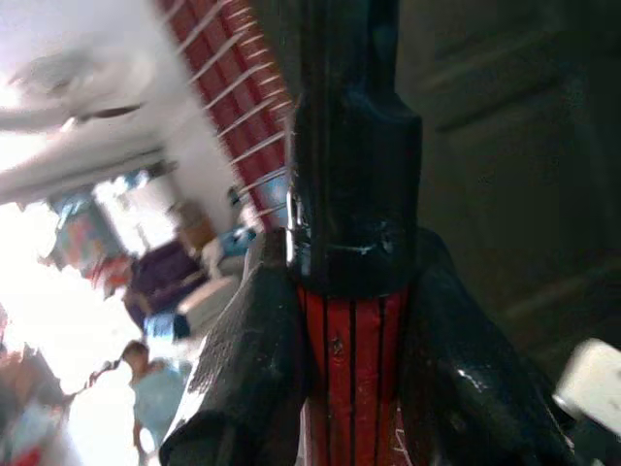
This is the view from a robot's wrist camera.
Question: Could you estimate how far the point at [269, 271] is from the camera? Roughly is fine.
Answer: 3 inches from the camera.

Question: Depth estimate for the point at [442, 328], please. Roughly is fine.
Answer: It's 2 inches away.

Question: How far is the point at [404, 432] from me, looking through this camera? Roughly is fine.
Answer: Maybe 3 inches.

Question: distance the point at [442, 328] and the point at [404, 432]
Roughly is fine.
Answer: Around 1 inch.

